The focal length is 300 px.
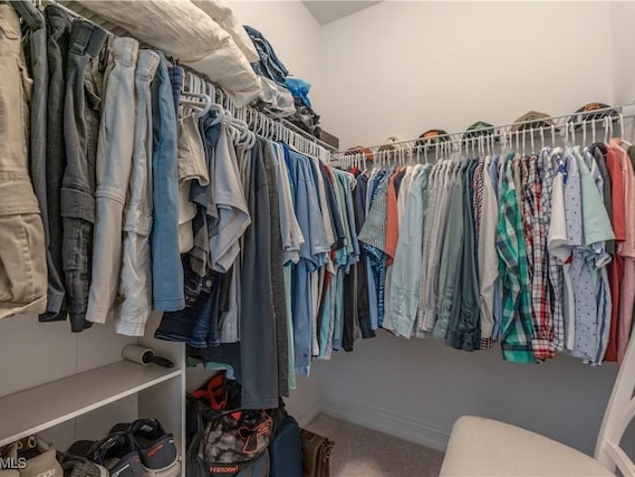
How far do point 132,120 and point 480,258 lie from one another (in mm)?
1236

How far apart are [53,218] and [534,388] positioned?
2.11 m

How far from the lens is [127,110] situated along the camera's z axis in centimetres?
65

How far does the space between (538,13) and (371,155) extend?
1086 millimetres

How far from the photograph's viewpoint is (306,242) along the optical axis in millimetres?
1063

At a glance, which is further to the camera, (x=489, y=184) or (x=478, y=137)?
(x=478, y=137)

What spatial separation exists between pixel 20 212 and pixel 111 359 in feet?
2.67

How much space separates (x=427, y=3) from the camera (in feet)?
6.27

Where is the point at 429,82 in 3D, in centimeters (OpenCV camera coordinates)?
(68, -96, 190)

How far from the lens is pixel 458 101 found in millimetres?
1813

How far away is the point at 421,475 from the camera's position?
1.57 metres

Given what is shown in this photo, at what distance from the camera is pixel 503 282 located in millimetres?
1194

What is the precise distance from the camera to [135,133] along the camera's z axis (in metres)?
0.67

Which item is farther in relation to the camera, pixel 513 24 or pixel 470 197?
pixel 513 24

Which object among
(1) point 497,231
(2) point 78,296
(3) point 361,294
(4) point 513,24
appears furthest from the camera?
(4) point 513,24

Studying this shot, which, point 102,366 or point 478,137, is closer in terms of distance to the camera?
point 102,366

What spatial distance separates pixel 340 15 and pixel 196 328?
91.8 inches

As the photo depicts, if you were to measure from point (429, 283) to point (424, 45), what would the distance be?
154 cm

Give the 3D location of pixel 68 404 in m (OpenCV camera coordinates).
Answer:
(-0.67, 0.45, 0.80)

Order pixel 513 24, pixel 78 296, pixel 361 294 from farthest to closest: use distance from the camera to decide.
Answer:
1. pixel 513 24
2. pixel 361 294
3. pixel 78 296

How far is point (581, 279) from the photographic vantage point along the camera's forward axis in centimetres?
113

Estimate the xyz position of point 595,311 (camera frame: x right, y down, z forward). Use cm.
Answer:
(97, 25, 110)

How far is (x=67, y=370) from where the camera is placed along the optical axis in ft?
3.19
